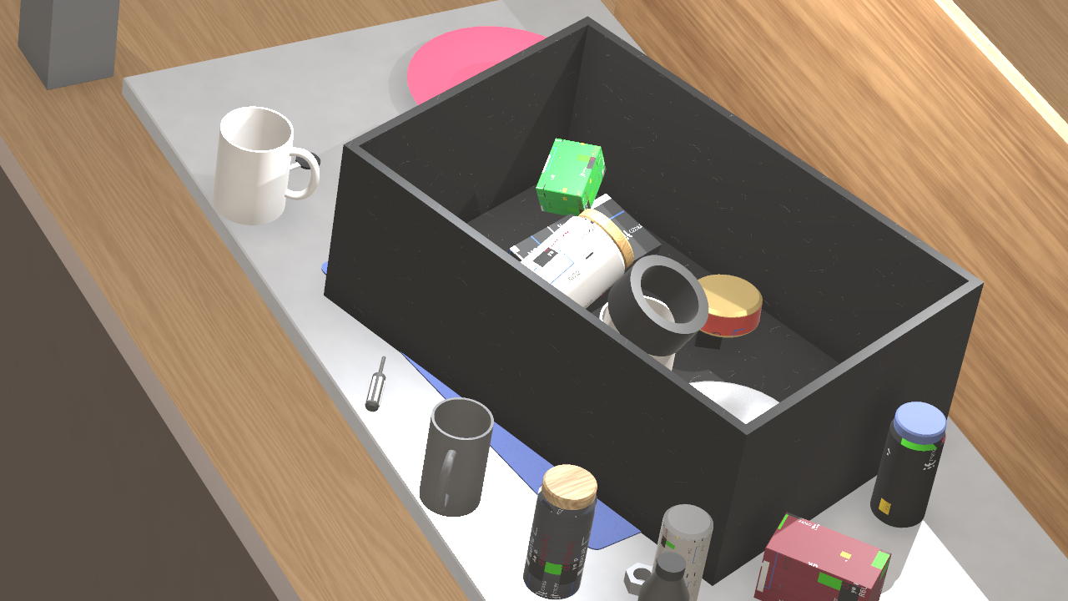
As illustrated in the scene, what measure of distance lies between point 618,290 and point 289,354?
4.303 ft

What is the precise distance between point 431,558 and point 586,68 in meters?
0.948

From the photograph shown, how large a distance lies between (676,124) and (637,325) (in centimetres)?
32.0

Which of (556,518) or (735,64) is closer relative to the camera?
(556,518)

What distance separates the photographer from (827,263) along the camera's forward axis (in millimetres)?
4528

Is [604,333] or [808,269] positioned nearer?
[604,333]

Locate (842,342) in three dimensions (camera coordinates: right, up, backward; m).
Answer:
(0.352, -0.048, -4.565)

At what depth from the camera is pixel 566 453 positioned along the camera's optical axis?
436.2cm

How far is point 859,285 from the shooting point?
14.783 ft

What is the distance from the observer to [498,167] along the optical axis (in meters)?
4.670

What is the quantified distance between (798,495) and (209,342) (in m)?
1.528

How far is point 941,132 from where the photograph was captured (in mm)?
4539

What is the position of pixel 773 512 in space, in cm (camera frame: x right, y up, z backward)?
(25.7, -22.8, -429.3)

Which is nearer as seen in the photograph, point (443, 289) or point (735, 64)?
point (443, 289)

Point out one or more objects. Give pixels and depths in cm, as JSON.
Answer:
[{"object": "mug", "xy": [257, 166], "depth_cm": 457.7}, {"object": "box", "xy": [571, 178], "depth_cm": 458.0}]

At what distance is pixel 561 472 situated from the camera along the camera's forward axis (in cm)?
416.2

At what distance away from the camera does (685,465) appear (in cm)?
422.7

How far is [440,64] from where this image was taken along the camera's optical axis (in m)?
4.900
